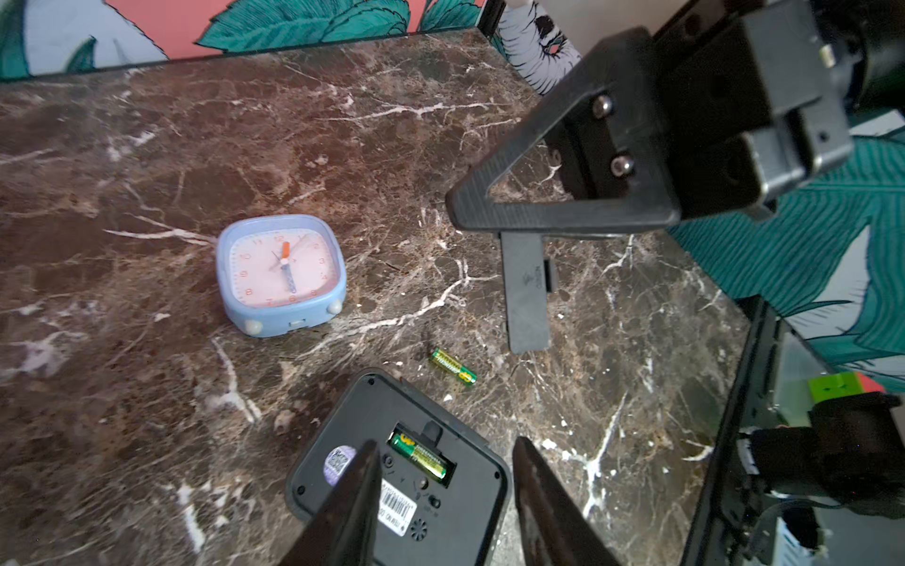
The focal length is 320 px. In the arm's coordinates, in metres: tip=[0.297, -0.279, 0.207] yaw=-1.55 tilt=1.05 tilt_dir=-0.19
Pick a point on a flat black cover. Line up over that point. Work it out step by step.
Flat black cover: at (527, 294)
Going straight down, the gripper lands at: (360, 471)
Offset right in the image ≈ 0.032 m
Offset up in the image ≈ 0.053 m
Image right, in the arm's axes = (cos(yaw), sin(yaw)) = (cos(-1.55), sin(-1.55)) = (0.021, -1.000)
Image up, in the arm's axes = (-sin(yaw), cos(yaw)) = (1.000, 0.021)
Move = offset right × image right + offset up × image up = 0.032 × (0.021, -1.000) + 0.053 × (1.000, 0.021) = (0.054, -0.031) m
Goal = tip + move = (0.297, -0.279) + (0.054, -0.031) = (0.351, -0.310) m
Length of the move = √(0.054² + (-0.031)²) = 0.062 m
Lined up already (within 0.02 m)? 0.062 ≥ 0.02, so no
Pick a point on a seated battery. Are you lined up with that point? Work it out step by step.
Seated battery: at (424, 453)
Going straight down, the gripper lands at: (360, 471)
Offset right in the image ≈ 0.042 m
Offset up in the image ≈ 0.011 m
Image right, in the arm's axes = (cos(yaw), sin(yaw)) = (cos(-1.55), sin(-1.55)) = (0.021, -1.000)
Image up, in the arm's axes = (-sin(yaw), cos(yaw)) = (1.000, 0.021)
Move = offset right × image right + offset up × image up = 0.042 × (0.021, -1.000) + 0.011 × (1.000, 0.021) = (0.012, -0.042) m
Goal = tip + move = (0.297, -0.279) + (0.012, -0.042) = (0.309, -0.321) m
Length of the move = √(0.012² + (-0.042)²) = 0.044 m
Lined up (within 0.02 m)? 0.044 ≥ 0.02, so no
